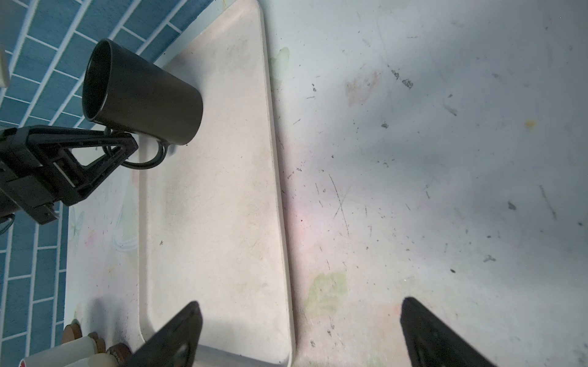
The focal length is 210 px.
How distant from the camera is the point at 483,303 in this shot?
0.12 m

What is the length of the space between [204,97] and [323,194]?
0.22 meters

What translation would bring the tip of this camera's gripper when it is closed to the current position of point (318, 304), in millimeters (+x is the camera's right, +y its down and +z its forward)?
(17, 40, 84)

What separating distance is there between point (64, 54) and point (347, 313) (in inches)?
23.83

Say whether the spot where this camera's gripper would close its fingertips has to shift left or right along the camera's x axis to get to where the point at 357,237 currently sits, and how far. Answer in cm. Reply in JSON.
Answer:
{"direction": "right", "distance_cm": 4.8}

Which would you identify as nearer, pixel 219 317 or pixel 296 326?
pixel 296 326

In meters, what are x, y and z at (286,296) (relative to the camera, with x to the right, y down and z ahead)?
(-0.011, 0.085, 0.180)

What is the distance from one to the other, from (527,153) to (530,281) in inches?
2.72

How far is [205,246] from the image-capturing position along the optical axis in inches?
10.02

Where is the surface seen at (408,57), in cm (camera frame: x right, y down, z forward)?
(8.4, -9.7, 15.8)

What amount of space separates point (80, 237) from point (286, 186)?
0.60 meters

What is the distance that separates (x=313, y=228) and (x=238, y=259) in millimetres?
97

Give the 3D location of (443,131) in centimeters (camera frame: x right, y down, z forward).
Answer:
(10.0, -3.9, 14.3)

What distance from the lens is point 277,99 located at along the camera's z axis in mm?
219

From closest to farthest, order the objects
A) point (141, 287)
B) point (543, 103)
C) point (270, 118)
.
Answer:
point (543, 103)
point (270, 118)
point (141, 287)

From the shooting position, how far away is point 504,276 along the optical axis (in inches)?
4.79

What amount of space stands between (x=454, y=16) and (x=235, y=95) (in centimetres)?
21.2

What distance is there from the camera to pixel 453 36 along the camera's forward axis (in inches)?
5.69

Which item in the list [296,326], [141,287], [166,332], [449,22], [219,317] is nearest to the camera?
[166,332]

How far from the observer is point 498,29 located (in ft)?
0.43

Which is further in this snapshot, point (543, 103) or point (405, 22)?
point (405, 22)

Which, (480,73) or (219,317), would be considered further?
(219,317)

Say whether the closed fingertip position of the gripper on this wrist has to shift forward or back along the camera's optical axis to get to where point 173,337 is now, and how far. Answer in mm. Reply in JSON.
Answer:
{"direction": "back", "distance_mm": 22}

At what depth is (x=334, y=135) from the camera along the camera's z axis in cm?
18.3

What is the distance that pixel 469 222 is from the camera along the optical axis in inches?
5.20

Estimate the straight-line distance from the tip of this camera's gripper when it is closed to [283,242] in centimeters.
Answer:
9.6

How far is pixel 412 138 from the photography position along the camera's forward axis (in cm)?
15.2
